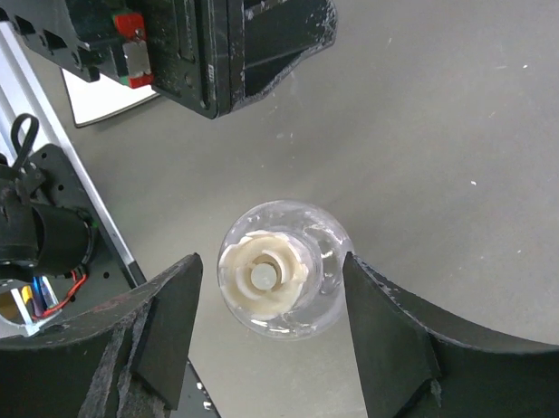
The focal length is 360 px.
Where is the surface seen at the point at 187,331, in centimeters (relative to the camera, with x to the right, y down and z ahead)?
(-3.3, 4.4, 12.7)

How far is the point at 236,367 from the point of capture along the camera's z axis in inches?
11.94

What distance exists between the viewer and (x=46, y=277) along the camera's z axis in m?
0.336

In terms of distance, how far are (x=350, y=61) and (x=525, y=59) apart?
0.143 meters

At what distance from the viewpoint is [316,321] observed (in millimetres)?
157

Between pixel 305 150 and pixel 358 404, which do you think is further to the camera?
pixel 305 150

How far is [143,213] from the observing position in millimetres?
337

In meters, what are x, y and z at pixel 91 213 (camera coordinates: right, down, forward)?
(-0.181, 0.004, 0.340)

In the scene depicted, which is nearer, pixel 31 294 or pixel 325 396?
pixel 325 396

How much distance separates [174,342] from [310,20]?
12.0cm

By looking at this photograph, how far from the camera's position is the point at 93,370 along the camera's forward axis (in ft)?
0.201

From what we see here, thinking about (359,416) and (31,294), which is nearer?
(359,416)

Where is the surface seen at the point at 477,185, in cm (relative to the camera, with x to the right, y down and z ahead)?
(16.1, -2.0, 28.6)

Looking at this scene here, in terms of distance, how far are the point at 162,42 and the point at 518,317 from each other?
305 mm

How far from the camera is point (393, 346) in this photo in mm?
88

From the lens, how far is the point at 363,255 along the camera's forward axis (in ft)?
0.971

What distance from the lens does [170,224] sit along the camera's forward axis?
33.1 cm

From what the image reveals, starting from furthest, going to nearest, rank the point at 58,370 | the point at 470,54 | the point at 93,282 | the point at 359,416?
the point at 93,282, the point at 470,54, the point at 359,416, the point at 58,370

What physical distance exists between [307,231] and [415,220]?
0.165 m

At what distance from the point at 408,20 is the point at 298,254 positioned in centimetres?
28.3

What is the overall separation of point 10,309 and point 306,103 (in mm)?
349

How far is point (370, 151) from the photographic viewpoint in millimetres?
306

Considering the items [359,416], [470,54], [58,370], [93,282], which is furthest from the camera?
[93,282]
